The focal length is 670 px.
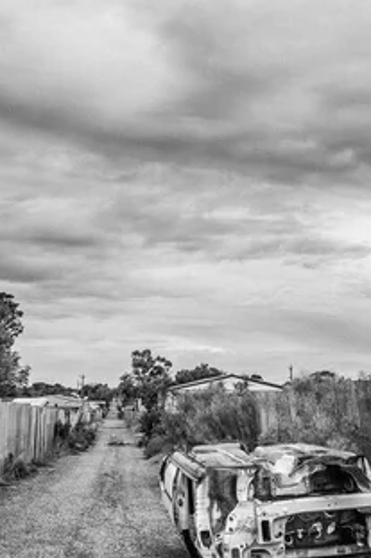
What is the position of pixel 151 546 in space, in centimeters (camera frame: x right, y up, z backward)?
(-51, -383, -1018)

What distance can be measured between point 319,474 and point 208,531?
4.11ft

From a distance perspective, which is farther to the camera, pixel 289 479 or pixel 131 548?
pixel 131 548

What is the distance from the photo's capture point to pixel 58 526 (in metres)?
11.8

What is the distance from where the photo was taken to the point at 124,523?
12.3m

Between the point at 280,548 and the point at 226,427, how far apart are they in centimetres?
1277

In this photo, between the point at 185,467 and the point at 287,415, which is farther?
the point at 287,415

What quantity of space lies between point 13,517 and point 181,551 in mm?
4307

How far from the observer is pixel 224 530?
639 centimetres

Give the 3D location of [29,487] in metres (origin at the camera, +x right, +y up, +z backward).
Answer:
(-4.04, -5.31, -17.81)

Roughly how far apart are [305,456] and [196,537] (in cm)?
138

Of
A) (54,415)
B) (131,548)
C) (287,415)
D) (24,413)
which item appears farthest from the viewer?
(54,415)

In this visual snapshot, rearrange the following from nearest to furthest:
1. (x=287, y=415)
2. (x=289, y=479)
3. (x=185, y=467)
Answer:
(x=289, y=479) → (x=185, y=467) → (x=287, y=415)

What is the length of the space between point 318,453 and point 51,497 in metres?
10.1

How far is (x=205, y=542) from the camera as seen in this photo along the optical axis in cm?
689

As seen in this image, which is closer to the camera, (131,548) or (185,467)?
(185,467)

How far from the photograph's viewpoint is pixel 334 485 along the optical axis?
7086 mm

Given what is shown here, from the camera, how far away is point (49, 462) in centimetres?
2626

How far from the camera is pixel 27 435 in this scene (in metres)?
23.4

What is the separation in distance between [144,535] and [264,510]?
17.3ft

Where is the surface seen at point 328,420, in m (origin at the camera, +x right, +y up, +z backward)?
(2.55, -2.50, -12.46)

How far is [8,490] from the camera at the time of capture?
16911 mm

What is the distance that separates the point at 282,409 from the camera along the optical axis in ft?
52.6
